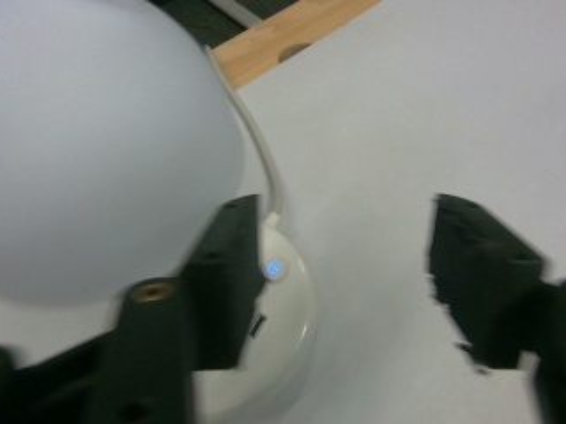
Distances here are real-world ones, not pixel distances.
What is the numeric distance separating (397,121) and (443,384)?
8.03 inches

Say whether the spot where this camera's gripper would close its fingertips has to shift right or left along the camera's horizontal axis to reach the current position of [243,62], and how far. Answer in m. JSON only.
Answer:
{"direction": "left", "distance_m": 0.059}

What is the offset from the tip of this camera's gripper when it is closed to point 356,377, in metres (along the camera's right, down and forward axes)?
(0.024, 0.086, 0.102)

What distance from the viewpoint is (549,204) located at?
0.256 meters

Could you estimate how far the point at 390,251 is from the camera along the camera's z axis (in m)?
0.253

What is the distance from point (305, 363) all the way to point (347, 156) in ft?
0.519

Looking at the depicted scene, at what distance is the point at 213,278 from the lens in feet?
0.247

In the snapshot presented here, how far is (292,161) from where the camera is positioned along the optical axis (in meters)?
0.305

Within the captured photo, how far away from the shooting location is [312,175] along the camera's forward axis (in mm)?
295

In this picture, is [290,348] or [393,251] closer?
[290,348]

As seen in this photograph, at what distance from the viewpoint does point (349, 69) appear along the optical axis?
0.357 meters

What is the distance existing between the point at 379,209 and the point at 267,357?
131 millimetres

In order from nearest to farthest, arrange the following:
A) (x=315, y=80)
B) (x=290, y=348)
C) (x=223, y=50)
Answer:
1. (x=290, y=348)
2. (x=315, y=80)
3. (x=223, y=50)

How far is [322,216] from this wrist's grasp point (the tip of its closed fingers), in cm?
16.3

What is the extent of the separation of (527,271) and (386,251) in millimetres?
187

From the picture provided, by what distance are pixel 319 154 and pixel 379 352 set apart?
0.156 m

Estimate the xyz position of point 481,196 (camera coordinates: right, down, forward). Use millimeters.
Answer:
(143, -11, 266)

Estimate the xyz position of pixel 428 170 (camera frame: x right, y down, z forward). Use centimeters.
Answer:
(11.1, -3.2, 28.4)

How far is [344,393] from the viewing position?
211mm

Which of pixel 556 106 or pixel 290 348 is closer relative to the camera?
pixel 290 348

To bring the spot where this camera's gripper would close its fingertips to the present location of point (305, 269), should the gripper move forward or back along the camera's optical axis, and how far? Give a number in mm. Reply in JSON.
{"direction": "forward", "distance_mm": 111}

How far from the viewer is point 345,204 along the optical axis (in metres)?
0.278

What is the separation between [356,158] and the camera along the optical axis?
29.9 cm

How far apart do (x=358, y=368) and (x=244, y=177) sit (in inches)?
6.36

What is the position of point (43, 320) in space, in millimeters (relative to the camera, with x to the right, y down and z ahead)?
(-155, 71, 260)

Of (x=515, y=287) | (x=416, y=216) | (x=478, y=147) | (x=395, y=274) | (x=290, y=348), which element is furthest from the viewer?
(x=478, y=147)

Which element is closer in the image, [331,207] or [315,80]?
[331,207]
